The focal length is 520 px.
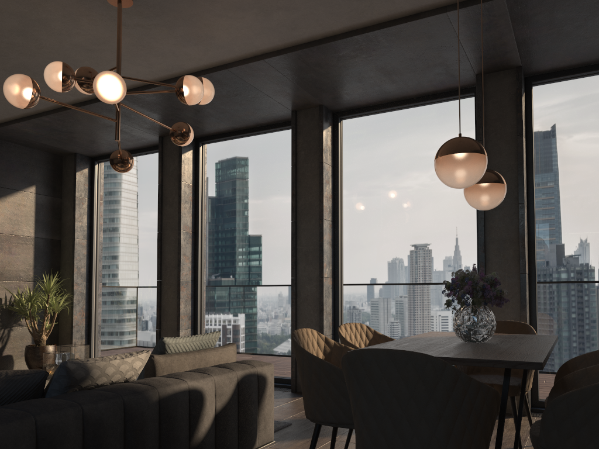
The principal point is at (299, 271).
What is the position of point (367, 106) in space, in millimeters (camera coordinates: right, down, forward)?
(711, -1744, 5433)

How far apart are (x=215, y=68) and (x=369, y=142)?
5.80 ft

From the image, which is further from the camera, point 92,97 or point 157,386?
point 92,97

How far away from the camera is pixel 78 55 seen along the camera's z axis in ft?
14.4

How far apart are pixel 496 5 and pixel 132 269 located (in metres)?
5.32

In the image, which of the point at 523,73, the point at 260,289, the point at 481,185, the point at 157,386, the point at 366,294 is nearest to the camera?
the point at 157,386

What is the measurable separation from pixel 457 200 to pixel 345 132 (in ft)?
4.75

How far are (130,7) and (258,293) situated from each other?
3.27 meters

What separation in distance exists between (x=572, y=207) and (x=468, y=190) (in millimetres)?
2070

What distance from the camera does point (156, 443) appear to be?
7.82 feet

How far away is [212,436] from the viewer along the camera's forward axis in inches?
108

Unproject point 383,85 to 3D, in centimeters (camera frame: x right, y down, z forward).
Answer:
(80, -177, 491)

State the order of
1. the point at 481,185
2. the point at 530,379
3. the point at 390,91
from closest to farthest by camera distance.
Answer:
the point at 481,185 < the point at 530,379 < the point at 390,91

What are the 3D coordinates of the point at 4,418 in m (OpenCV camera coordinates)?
(-1.04, 0.52, 1.82)

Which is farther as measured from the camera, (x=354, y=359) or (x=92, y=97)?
(x=92, y=97)

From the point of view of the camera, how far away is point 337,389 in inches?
95.3

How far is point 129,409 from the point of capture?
7.40 feet

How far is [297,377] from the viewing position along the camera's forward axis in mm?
5433

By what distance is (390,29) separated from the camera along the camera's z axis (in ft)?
12.7

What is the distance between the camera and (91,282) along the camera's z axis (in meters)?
7.33

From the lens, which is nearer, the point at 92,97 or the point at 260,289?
the point at 92,97

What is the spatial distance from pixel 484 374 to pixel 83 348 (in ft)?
10.8

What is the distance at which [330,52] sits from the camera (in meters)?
4.24
